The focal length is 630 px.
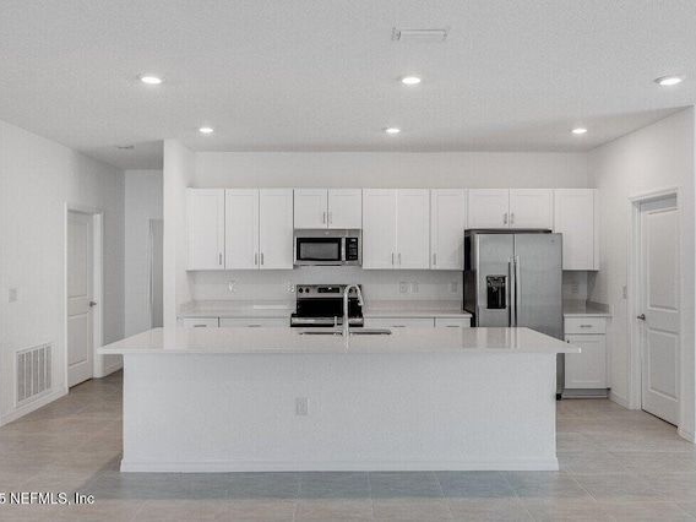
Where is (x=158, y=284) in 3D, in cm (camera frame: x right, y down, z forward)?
(-234, 30, 785)

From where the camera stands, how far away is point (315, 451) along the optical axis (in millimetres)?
4099

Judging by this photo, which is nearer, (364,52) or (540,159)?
(364,52)

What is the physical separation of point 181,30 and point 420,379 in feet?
8.23

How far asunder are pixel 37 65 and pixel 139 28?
0.97 metres

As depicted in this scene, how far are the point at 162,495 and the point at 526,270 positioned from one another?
391cm

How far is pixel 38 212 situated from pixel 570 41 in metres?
4.87

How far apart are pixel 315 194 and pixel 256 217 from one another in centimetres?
64

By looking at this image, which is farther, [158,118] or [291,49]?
[158,118]

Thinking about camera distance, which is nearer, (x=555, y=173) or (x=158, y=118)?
(x=158, y=118)

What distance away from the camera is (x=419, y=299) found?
6773mm

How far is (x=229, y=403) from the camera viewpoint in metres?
4.10

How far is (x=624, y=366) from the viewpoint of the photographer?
233 inches

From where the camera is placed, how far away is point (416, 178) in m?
6.78

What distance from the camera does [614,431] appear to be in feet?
16.4

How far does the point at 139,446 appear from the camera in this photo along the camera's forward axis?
13.4ft

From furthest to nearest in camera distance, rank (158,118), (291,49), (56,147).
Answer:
(56,147) > (158,118) > (291,49)

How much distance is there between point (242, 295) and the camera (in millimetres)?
6800

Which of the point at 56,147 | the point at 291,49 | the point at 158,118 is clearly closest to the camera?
the point at 291,49

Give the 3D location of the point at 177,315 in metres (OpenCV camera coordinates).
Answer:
(-1.65, 0.53, 6.12)

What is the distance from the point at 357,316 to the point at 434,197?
1.45 m

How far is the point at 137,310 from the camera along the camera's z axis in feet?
26.0

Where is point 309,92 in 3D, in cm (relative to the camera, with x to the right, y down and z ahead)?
(-27, -117, 439)
